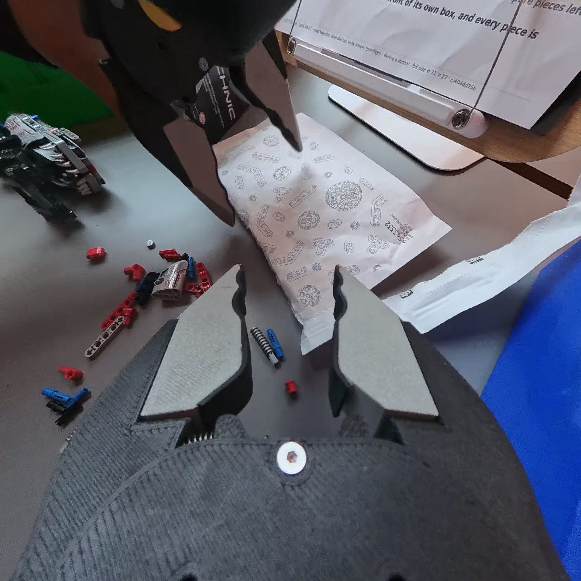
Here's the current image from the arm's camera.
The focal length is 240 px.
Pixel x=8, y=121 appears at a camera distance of 10 inches.
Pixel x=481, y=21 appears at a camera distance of 7 inches.
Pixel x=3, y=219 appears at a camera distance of 11 inches.
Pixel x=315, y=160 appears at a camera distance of 10 inches.
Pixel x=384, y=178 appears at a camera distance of 9 inches.
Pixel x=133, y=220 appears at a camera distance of 10 inches.
